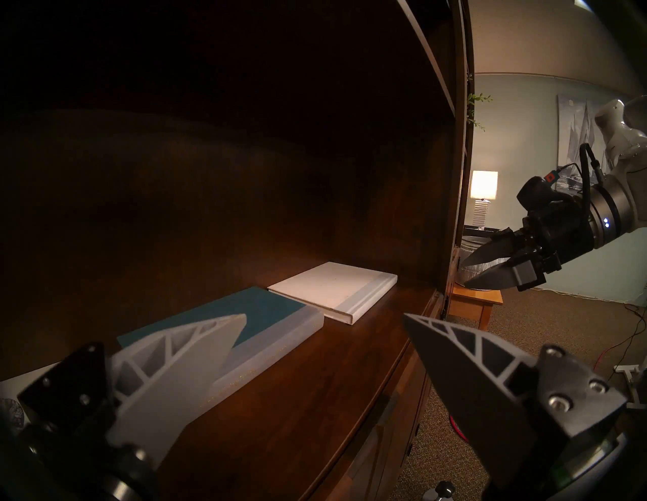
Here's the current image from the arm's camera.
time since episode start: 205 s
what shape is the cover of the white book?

rectangular

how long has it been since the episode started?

it's been 205 s since the episode started.

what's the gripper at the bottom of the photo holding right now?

nothing, its jaws are open

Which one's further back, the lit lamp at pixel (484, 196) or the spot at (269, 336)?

The lit lamp at pixel (484, 196) is more distant.

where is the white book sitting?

it's on the dark wooden shelf, next to the teal book.

